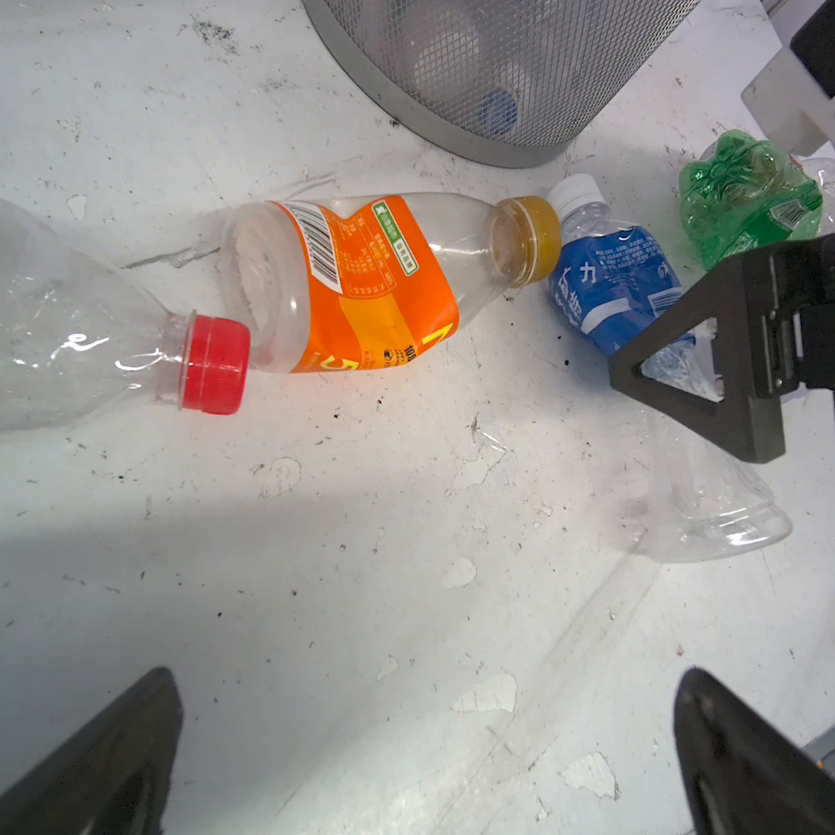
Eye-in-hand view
Q: If both were the same real size, which would look smaller in the photo: the orange-label bottle located at column 384, row 309 or the crushed green bottle located at column 748, row 197?
A: The crushed green bottle
Q: Does the right half of the photo contain more or less of the crushed green bottle located at column 748, row 197 than the left half?
A: More
Q: If the gripper were lined up over the crushed green bottle located at column 748, row 197 but meant to reach the orange-label bottle located at column 384, row 309, which way should it shift in the image, left or right?
A: Left
Q: Is the claim 'the orange-label bottle located at column 384, row 309 is nearer the camera than the crushed green bottle located at column 748, row 197' true?
A: Yes
